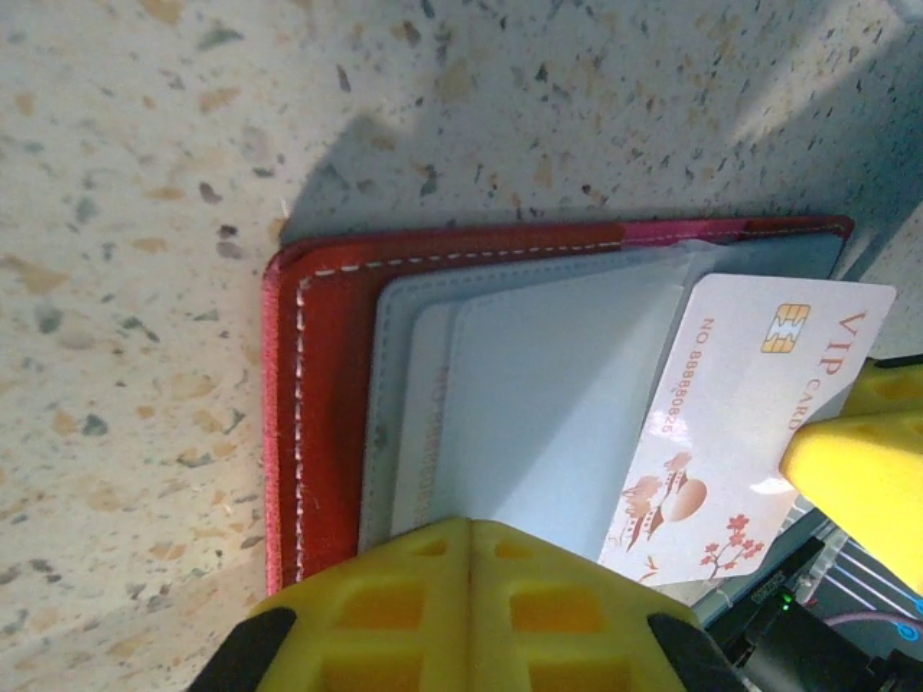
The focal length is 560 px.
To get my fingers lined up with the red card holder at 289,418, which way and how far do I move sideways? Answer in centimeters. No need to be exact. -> Left by 2 centimetres.
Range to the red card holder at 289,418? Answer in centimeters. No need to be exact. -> 7 centimetres.
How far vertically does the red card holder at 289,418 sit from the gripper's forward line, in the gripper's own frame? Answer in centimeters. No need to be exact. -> Up by 3 centimetres.
